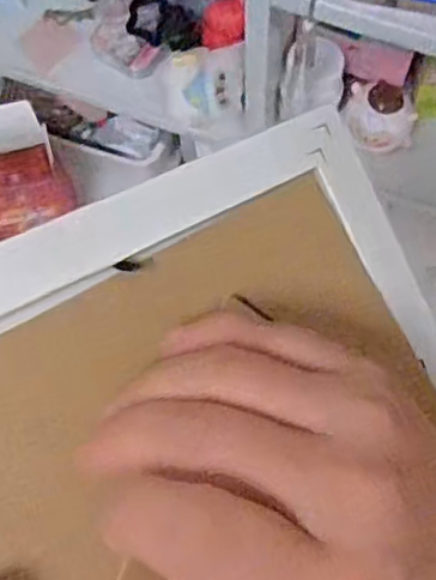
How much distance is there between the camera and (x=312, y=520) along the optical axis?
5.96 inches

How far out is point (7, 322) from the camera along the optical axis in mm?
205

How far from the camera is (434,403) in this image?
0.253 metres

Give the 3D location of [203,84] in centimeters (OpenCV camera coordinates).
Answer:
(-1.5, -21.2, 77.2)

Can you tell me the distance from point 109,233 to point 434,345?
12.3 cm

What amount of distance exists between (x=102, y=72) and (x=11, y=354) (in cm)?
71.4

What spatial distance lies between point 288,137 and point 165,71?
0.592 m

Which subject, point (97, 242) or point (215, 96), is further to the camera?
point (215, 96)

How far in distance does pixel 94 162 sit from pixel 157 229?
0.862 m

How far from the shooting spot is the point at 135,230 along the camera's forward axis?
231 millimetres

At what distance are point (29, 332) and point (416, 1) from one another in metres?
0.439

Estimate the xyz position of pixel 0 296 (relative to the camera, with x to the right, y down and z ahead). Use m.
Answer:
(-0.060, 0.002, 0.206)

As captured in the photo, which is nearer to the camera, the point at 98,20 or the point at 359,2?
the point at 359,2

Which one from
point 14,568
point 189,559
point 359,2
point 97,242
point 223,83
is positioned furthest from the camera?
point 223,83

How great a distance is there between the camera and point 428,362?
262mm

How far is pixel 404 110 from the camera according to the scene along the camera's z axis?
28.65 inches

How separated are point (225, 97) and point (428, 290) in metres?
0.502

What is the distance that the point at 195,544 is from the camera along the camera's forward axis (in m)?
0.144

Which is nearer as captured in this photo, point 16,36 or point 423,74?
point 423,74

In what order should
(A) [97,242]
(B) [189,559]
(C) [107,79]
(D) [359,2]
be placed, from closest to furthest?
(B) [189,559]
(A) [97,242]
(D) [359,2]
(C) [107,79]

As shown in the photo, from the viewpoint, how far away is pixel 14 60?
2.957ft

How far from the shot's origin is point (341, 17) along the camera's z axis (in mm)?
546

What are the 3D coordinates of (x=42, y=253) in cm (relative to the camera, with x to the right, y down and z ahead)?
(-5.0, -1.0, 21.3)
